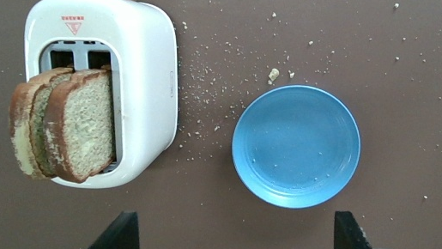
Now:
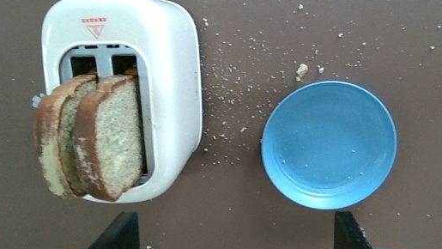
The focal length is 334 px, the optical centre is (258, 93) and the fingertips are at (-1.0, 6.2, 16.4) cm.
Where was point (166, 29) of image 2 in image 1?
[139, 29]
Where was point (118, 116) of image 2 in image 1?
[88, 105]
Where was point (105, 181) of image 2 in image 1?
[71, 163]
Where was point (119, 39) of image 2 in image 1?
[95, 36]
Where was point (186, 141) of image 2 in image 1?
[158, 135]
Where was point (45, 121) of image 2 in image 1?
[19, 105]
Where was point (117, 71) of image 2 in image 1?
[93, 66]
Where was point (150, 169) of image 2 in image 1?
[119, 157]
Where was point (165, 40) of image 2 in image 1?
[138, 39]
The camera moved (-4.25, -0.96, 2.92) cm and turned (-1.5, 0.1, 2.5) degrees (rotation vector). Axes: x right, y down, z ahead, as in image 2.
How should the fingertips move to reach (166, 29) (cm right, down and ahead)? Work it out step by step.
Match in image 1: (139, 29)
Lens distortion: small
With the camera's turn undone = (139, 29) rotated by (1.5, -0.1, -2.5) degrees = (135, 25)
Disparity in x = 135 - 166 = -31 px
Pixels from centre = 135 - 258 = -123 px
Depth = (focal length * move right - pixels from centre * move ahead) / disparity = (334 * (-4.25) - (-123) * 2.92) / (-31) = (-1419.5 - (-359.16)) / (-31) = -1060.34 / (-31) = 34.2 cm
Right of the camera = (x - centre x) * depth / focal length = (166 - 258) * 34.2 / 334 = -9.4 cm
Down from the camera = (y - centre y) * depth / focal length = (29 - 93) * 34.2 / 334 = -6.6 cm
From the fingertips = (right, down, depth) - fingertips = (-9.4, -6.6, 34.2) - (-1.0, 6.2, 16.4) = (-8.4, -12.8, 17.8) cm
Between the fingers? no
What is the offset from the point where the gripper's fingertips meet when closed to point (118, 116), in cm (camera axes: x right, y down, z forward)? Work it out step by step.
Match in image 1: (88, 105)
Lens distortion: small
With the camera's turn undone = (88, 105) rotated by (1.5, -0.1, -2.5) degrees = (88, 104)
Disparity in x = 88 - 118 = -30 px
Pixels from centre = 88 - 258 = -170 px
Depth = (focal length * move right - pixels from centre * move ahead) / disparity = (334 * (-4.25) - (-170) * 2.92) / (-30) = (-1419.5 - (-496.4)) / (-30) = -923.1 / (-30) = 30.8 cm
Right of the camera = (x - centre x) * depth / focal length = (118 - 258) * 30.8 / 334 = -12.9 cm
Down from the camera = (y - centre y) * depth / focal length = (116 - 93) * 30.8 / 334 = 2.1 cm
From the fingertips = (right, down, depth) - fingertips = (-12.9, 2.1, 30.8) - (-1.0, 6.2, 16.4) = (-11.9, -4.1, 14.4) cm
Between the fingers? no
